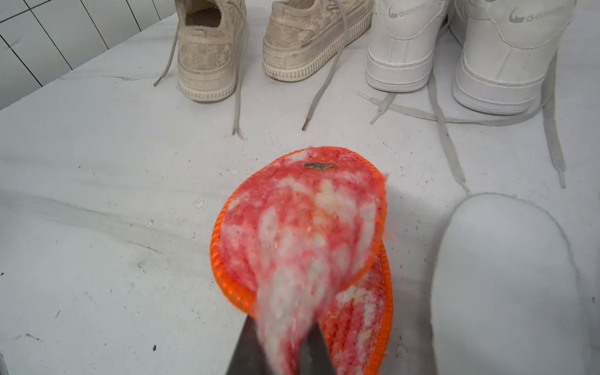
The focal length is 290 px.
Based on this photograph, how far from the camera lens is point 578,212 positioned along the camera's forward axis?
0.243 m

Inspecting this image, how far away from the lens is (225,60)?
0.352 meters

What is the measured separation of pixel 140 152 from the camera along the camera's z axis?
337 mm

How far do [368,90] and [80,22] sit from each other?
554 millimetres

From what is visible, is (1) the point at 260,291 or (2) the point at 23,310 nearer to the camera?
(1) the point at 260,291

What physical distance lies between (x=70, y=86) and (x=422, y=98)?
56.8 cm

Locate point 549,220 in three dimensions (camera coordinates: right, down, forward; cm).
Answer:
(18.7, 2.2, 23.2)

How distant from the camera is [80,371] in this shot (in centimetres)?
20.5

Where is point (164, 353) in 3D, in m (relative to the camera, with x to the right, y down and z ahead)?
(-0.098, 0.110, 0.208)

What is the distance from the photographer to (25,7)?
0.427 m

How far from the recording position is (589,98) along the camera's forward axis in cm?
31.7

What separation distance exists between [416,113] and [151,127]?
1.091 feet

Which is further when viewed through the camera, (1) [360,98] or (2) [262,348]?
(1) [360,98]

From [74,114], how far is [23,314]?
290mm

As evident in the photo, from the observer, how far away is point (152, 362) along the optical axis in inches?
8.08

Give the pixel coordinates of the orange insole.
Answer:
(303, 227)

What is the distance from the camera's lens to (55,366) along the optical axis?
208 mm

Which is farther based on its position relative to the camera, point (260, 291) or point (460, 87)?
point (460, 87)
